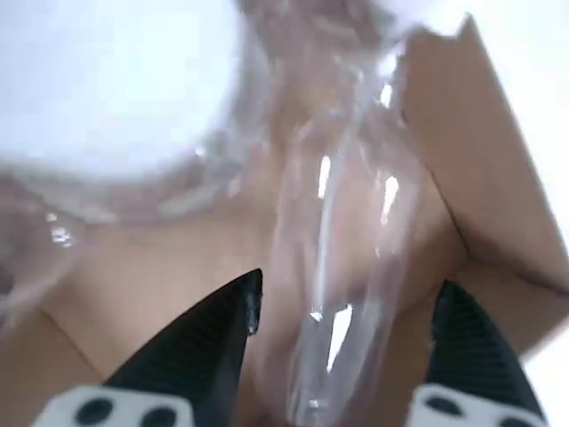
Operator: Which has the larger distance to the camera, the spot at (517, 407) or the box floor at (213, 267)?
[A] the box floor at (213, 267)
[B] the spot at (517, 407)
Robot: [A]
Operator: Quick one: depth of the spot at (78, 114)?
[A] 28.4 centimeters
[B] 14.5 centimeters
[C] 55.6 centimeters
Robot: [B]
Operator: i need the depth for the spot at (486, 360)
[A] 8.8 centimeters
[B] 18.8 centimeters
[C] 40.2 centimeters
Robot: [A]
